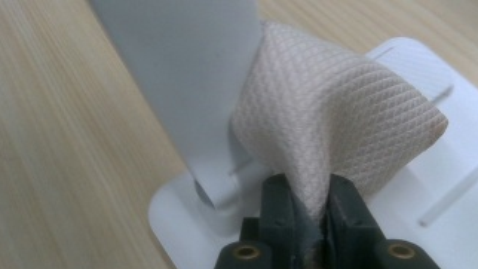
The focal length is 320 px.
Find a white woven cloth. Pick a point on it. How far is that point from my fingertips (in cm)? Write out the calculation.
Where the fingertips would meet: at (301, 197), depth ≈ 11.2 cm
White woven cloth: at (331, 116), depth ≈ 8.9 cm
Ahead = object depth - fingertip depth = 8.9 - 11.2 = -2.3 cm
Right of the fingertips ≈ 0.7 cm
Down from the fingertips ≈ -2.4 cm
Total distance = sqrt(ahead^2 + right^2 + down^2) = sqrt((-2.3)^2 + 0.7^2 + (-2.4)^2) = 3.4 cm
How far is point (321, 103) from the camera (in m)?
0.085
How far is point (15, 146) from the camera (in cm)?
17.2
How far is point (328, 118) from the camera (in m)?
0.088
